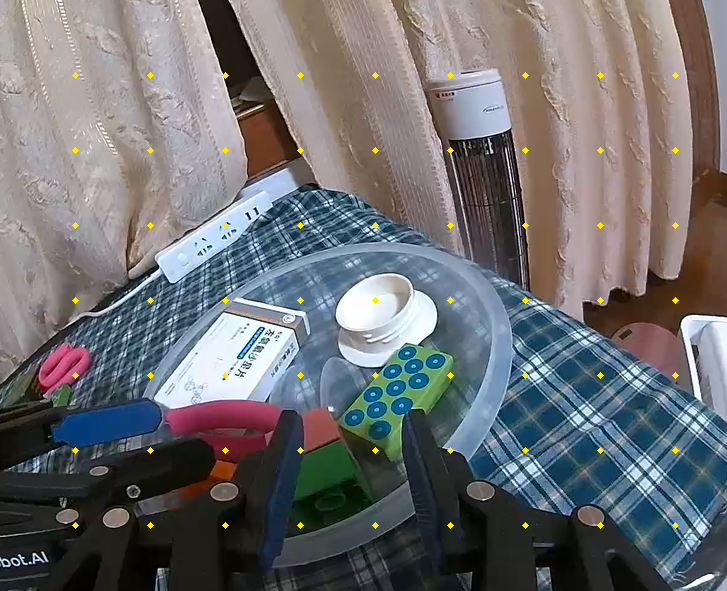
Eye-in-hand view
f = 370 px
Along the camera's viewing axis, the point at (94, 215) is 17.1 inches out.
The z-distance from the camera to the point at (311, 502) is 5.3 inches.
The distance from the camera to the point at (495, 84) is 18.4 inches.
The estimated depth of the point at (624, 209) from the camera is 35.0 inches.
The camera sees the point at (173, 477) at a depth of 4.4 inches.
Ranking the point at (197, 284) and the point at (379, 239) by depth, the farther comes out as the point at (197, 284).
